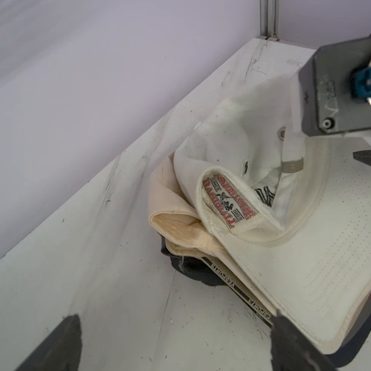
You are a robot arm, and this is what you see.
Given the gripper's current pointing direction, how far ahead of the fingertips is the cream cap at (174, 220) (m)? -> 0.104 m.
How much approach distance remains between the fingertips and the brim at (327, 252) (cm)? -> Around 12.5 cm forward.
